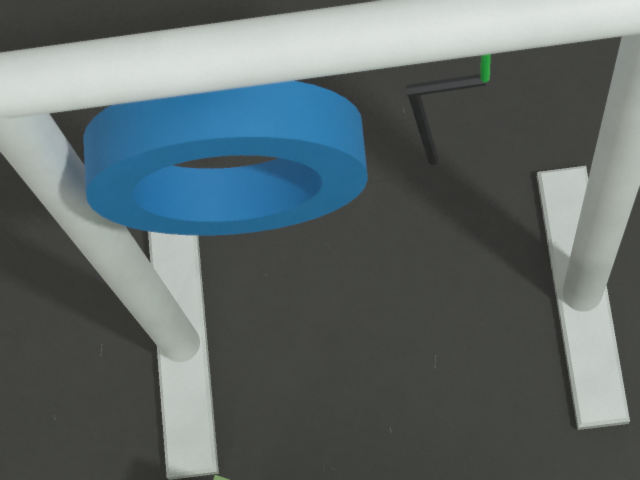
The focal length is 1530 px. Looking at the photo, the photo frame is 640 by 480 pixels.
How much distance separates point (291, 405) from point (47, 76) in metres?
0.42

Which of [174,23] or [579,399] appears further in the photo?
[174,23]

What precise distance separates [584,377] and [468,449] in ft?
0.26

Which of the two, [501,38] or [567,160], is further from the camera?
[567,160]

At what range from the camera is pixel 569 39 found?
21.15 inches

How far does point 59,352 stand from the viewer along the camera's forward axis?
94.2 centimetres

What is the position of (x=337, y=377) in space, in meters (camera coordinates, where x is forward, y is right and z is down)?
(0.922, 0.011, 0.083)

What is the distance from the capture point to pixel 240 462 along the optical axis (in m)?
0.91

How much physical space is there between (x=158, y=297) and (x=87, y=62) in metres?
0.28

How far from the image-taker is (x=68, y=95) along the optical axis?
0.54 metres

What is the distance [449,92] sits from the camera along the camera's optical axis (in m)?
0.97

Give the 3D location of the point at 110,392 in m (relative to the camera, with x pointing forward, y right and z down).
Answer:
(0.931, -0.128, 0.093)

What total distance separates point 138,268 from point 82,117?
0.857ft

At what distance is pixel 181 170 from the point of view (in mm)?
647

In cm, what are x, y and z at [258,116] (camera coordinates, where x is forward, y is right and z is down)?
(56.2, -2.3, -4.5)

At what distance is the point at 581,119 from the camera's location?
3.141ft

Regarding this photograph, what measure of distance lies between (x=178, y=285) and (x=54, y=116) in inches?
5.84

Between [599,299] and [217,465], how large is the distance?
9.69 inches

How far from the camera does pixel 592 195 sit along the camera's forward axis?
72.6 centimetres

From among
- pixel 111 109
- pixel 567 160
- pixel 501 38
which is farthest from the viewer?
pixel 567 160

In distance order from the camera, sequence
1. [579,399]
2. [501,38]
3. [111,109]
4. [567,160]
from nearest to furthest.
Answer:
[501,38] < [111,109] < [579,399] < [567,160]

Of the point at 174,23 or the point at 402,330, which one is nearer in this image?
the point at 402,330

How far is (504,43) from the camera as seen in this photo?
0.54 m
